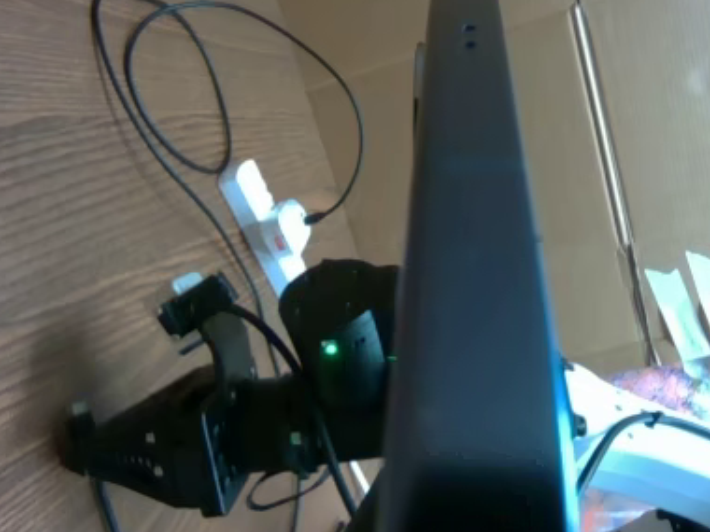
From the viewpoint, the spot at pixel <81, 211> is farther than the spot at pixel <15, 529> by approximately 11.1 centimeters.
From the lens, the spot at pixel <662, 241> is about 92.3 centimeters away.
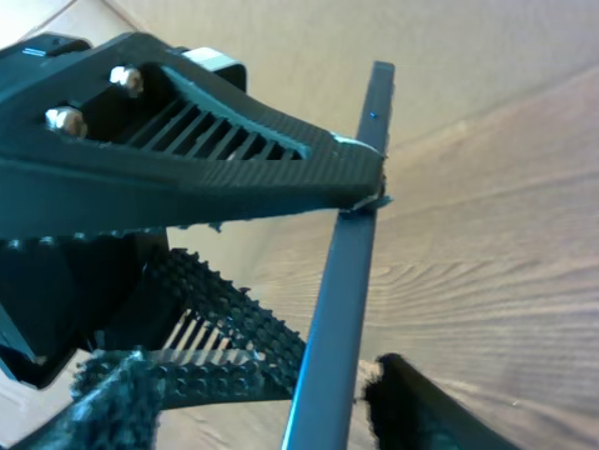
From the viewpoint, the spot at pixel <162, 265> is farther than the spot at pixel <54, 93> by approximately 8.3 centimeters.
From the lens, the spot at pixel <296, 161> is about 8.0 centimeters away.
